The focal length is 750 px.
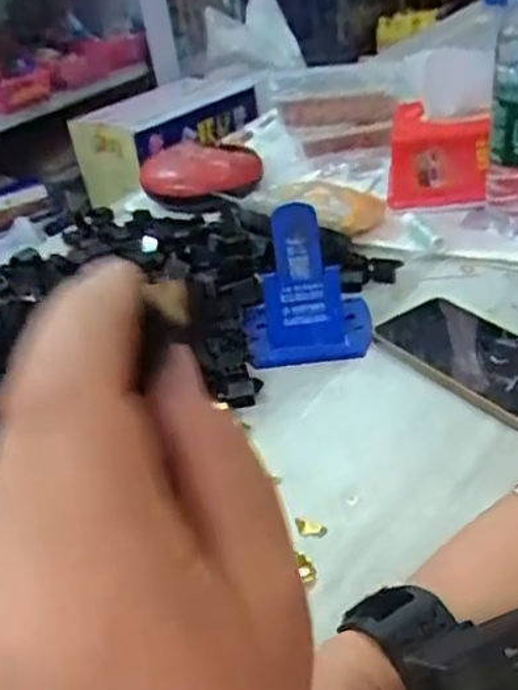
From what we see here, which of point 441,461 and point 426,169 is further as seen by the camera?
point 426,169

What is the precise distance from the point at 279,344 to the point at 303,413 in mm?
75

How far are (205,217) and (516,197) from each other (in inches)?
11.82

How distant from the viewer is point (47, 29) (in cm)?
224.3

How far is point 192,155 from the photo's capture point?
2.728 ft

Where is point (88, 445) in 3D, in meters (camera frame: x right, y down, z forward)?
(-0.029, 0.018, 0.128)

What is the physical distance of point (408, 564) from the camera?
1.294ft

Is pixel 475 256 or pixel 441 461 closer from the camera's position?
pixel 441 461

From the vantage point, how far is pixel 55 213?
2122 mm

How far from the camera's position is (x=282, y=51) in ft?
7.523

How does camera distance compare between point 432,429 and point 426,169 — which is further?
point 426,169

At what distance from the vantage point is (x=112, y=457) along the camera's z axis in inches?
5.11

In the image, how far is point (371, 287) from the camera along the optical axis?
25.08 inches

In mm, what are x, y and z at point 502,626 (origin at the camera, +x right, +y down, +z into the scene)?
(90, 104, 260)

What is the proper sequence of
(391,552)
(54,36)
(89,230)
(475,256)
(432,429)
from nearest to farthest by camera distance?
(391,552)
(432,429)
(475,256)
(89,230)
(54,36)

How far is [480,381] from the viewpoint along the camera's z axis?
2.597 feet

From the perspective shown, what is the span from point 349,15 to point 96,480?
2330mm

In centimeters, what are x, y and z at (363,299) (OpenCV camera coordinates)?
(8.7, -3.5, 62.3)

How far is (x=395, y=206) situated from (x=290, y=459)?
346mm

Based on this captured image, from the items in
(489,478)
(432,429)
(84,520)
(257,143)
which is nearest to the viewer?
(84,520)

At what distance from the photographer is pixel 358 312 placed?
0.604 metres

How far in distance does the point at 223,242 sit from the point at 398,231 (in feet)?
0.536

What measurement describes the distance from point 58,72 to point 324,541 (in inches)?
70.95
